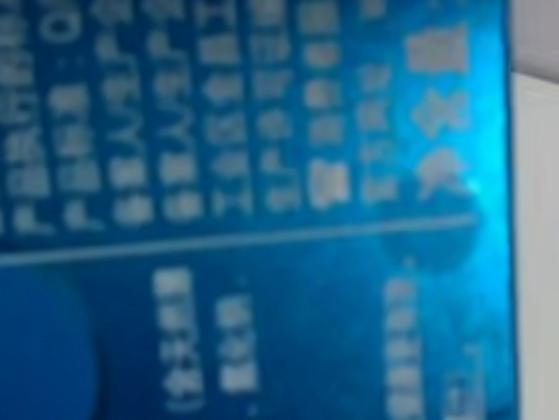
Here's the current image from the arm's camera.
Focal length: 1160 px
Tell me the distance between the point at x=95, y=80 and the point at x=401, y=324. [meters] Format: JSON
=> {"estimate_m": 0.027}
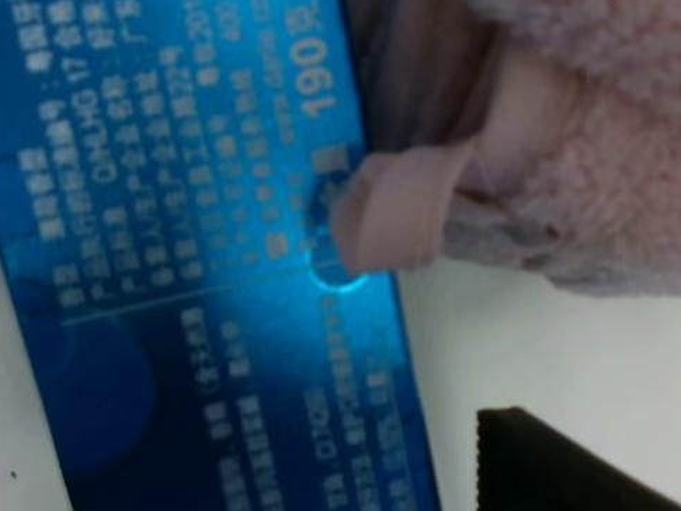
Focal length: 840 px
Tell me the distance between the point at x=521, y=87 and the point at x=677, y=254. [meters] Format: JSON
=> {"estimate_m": 0.027}
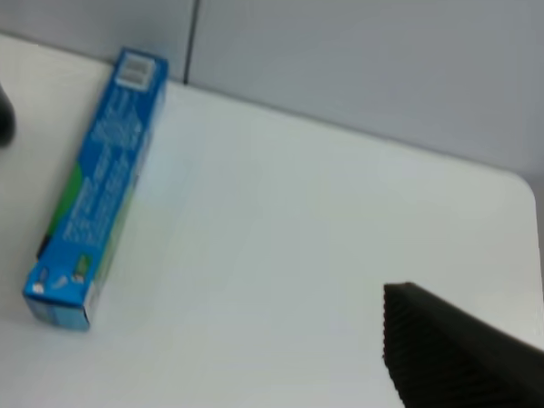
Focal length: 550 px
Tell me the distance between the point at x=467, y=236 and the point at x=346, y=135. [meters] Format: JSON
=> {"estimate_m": 0.143}
